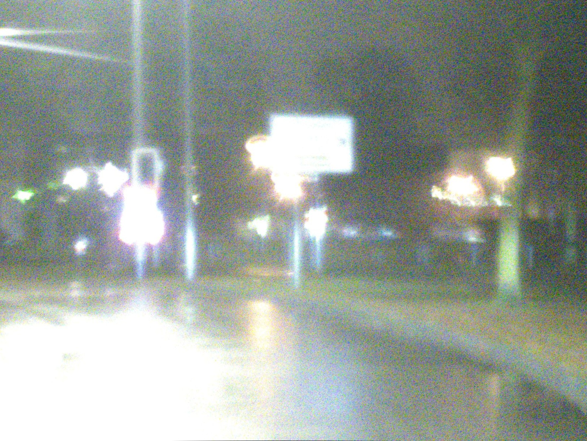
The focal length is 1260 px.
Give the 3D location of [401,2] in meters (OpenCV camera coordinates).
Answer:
(1.69, -3.38, 19.63)

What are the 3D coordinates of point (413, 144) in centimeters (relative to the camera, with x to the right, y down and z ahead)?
(236, -149, 2480)

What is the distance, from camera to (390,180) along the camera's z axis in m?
24.9

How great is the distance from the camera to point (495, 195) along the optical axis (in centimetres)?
1957

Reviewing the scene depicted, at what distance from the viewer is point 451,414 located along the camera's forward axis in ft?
32.6

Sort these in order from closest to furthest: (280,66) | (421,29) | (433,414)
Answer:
(433,414) → (421,29) → (280,66)

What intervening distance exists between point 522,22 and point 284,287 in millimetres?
9280

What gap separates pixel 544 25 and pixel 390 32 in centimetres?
522

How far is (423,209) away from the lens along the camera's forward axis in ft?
81.2

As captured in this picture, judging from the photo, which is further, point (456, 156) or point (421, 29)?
point (456, 156)

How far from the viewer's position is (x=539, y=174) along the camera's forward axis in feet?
64.7

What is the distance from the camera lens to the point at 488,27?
20.2 metres

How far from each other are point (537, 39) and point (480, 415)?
11.2 metres

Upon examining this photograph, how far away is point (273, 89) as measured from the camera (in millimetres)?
24319

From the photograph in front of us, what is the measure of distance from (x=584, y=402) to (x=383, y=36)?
15019mm

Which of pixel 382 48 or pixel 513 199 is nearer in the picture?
pixel 513 199

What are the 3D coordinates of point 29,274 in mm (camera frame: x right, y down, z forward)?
(-7593, 1550, 36103)

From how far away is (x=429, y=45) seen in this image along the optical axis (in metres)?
20.7

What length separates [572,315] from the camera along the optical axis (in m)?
18.7

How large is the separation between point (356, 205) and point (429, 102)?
2467 millimetres

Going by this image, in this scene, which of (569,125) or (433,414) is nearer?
(433,414)

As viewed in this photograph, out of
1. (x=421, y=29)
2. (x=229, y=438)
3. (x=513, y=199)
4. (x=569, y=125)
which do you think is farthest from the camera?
(x=569, y=125)

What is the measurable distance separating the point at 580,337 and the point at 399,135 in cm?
987
